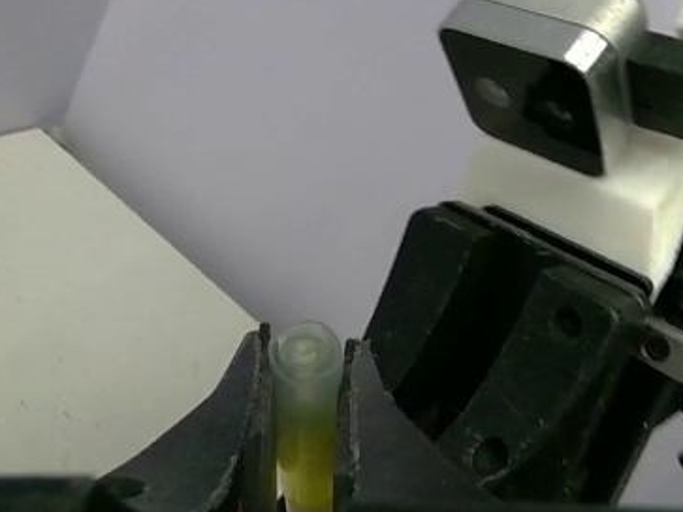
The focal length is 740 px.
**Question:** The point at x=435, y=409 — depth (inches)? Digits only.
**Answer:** 7.6

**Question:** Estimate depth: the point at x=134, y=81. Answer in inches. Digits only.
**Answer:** 34.5

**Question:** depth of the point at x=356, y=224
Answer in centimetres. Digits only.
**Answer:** 81.1

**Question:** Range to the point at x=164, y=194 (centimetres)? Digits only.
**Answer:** 91.0

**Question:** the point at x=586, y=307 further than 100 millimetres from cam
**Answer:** yes

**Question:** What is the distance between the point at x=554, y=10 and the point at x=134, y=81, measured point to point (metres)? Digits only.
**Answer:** 0.789

